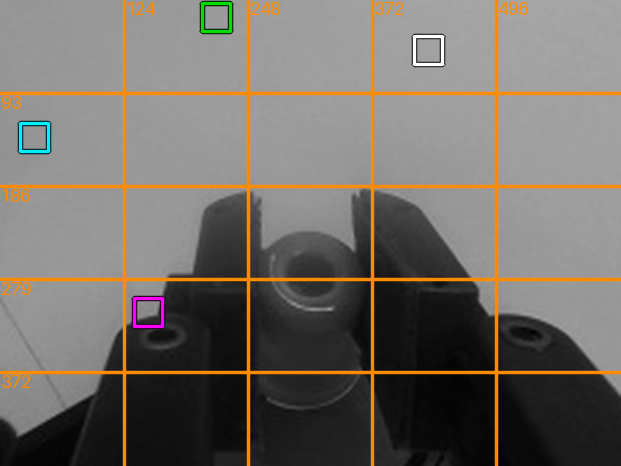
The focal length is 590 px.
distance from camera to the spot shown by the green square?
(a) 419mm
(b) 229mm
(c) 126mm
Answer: b
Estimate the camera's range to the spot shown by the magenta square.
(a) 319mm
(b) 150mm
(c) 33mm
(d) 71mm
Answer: b
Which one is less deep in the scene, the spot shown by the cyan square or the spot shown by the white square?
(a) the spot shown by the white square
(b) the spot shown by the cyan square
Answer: b
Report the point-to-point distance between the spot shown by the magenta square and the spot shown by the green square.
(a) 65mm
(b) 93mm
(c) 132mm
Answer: c
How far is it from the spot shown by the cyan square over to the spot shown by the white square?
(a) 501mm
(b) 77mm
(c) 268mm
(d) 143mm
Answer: d
